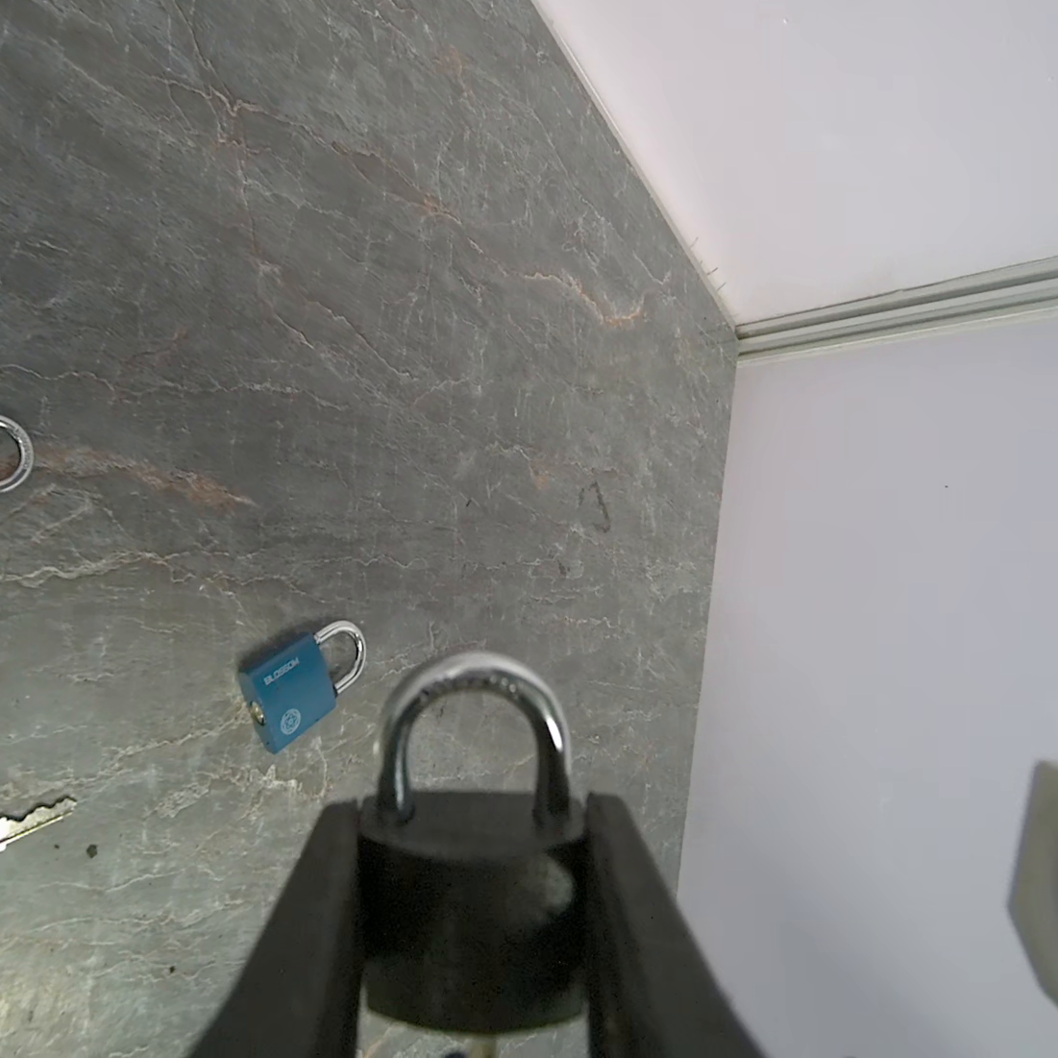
1. If the two objects switched spots, which would shift right in the camera's view, the blue padlock located at column 289, row 688 or the dark padlock located at column 469, row 860?
the blue padlock
2. Which way, rightward or leftward in the camera's view, must the blue padlock located at column 289, row 688 be slid to knock into the dark padlock located at column 469, row 860?
rightward
3. With only the camera's flash lighting them and equally reflective surfaces, which should I tell someone will look dimmer, the dark padlock located at column 469, row 860 or the blue padlock located at column 289, row 688?
the blue padlock
